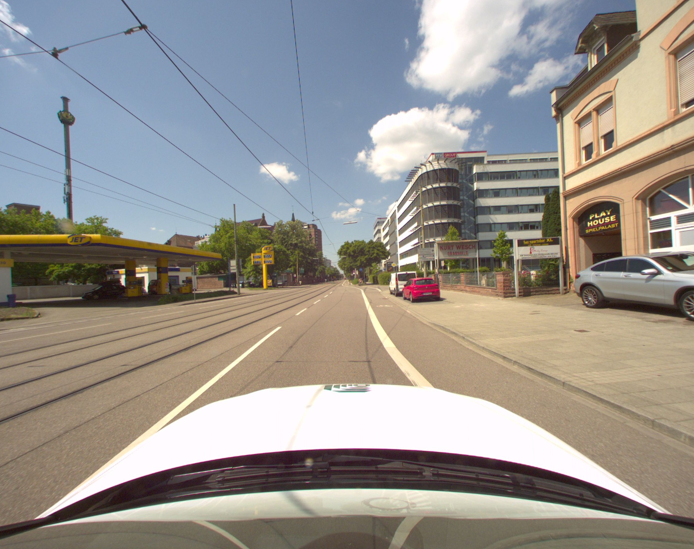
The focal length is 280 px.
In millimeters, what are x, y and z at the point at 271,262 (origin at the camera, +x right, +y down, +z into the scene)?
(-14028, -2092, 51540)

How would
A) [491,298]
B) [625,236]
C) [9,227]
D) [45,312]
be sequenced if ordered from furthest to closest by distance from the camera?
1. [9,227]
2. [45,312]
3. [491,298]
4. [625,236]

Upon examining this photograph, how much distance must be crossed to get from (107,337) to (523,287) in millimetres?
17435

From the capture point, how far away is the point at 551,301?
39.6 feet

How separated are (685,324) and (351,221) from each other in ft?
96.5

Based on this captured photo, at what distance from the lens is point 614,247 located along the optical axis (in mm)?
13489

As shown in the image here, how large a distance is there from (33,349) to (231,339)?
5287mm

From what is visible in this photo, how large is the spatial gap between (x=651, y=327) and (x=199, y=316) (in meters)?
15.4

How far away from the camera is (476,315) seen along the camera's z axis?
32.9 ft

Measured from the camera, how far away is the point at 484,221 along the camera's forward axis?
5153 cm

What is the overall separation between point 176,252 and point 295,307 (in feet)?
71.0

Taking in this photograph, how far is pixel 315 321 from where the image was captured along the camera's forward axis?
1025cm

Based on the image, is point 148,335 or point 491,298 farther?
point 491,298

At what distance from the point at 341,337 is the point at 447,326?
3.25m

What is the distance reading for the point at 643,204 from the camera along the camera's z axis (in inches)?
412

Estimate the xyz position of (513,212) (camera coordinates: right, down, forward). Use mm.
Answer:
(31133, -11501, 53453)

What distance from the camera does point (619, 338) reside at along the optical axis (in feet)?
18.5

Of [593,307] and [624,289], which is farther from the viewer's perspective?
[593,307]

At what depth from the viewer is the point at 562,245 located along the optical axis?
13.9m

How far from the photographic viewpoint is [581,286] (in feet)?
31.7

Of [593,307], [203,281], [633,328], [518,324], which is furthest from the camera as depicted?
[203,281]

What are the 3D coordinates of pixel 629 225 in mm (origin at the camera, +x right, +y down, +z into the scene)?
(10654, -1807, 10824)

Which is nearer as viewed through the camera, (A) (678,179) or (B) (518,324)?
(B) (518,324)
